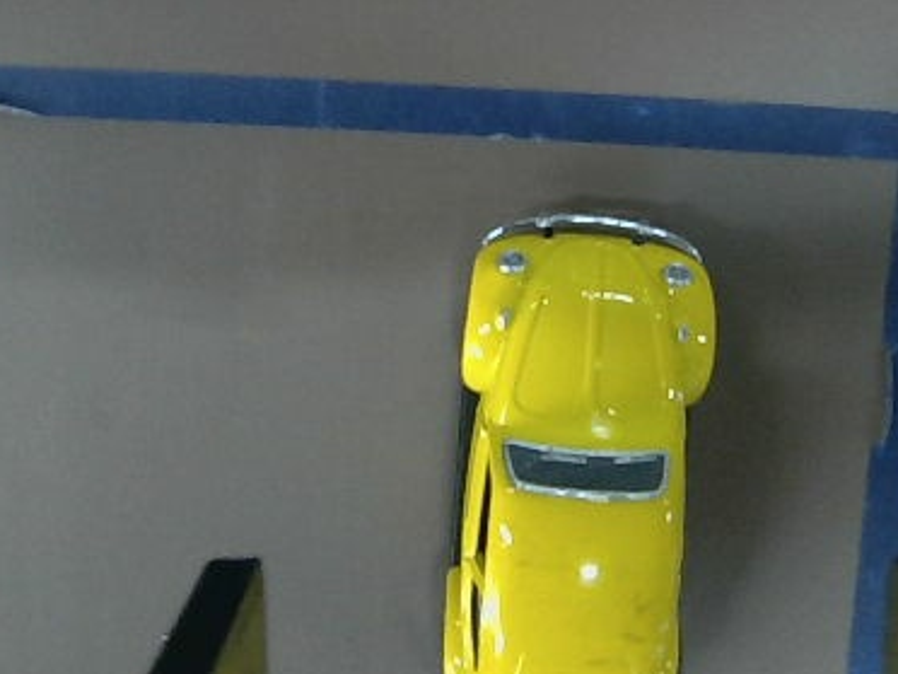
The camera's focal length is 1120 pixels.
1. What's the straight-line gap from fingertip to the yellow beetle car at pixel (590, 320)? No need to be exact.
Roughly 6 cm.
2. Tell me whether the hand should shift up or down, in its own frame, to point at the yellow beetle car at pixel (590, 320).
Up.
